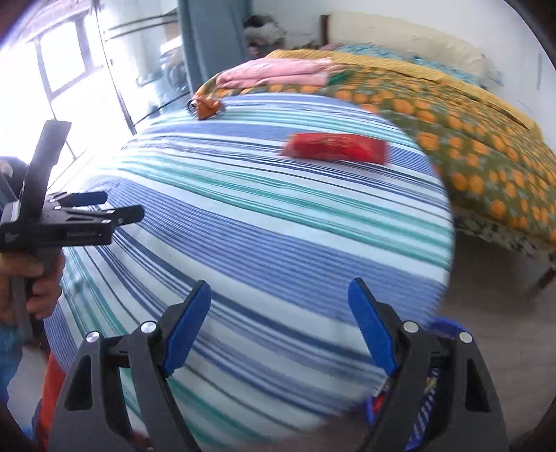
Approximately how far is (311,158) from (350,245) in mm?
129

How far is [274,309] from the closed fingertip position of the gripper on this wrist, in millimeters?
18

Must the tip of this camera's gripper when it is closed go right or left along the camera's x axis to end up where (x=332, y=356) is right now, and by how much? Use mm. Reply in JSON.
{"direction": "right", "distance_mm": 33}

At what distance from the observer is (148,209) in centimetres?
22.1

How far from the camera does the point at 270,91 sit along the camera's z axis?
0.495 meters

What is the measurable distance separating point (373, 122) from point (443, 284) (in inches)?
12.04

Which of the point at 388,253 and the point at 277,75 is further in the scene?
the point at 277,75

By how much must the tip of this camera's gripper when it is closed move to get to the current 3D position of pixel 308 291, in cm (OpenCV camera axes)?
(2.0, 0.6, 1.3)

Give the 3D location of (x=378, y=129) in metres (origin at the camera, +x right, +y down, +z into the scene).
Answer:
(0.168, -0.167, 0.300)

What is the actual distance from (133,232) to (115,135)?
313.9cm

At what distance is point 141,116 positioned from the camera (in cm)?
227.9

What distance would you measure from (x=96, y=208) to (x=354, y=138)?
370 millimetres

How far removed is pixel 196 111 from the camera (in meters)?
0.381

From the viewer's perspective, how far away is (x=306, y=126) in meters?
0.314

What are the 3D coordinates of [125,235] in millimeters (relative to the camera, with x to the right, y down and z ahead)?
(-172, 6, 198)

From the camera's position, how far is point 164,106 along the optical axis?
4.870 feet

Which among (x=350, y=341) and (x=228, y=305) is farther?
(x=228, y=305)

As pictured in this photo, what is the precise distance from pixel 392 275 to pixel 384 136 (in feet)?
0.795

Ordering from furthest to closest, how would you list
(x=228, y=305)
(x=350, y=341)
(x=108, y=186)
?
1. (x=108, y=186)
2. (x=228, y=305)
3. (x=350, y=341)

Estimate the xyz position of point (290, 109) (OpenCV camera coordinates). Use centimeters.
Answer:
(2.6, -24.0, 37.7)

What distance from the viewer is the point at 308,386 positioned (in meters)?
0.101

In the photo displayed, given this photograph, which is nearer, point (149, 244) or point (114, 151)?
point (149, 244)

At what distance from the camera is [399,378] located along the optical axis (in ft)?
0.150

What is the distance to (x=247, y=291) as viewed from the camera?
14.7 centimetres

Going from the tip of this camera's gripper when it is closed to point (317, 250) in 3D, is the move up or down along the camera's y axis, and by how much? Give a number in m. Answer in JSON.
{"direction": "up", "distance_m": 0.021}

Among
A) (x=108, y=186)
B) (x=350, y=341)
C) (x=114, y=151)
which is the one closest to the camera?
(x=350, y=341)

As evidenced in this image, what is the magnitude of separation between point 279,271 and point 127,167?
1.161ft
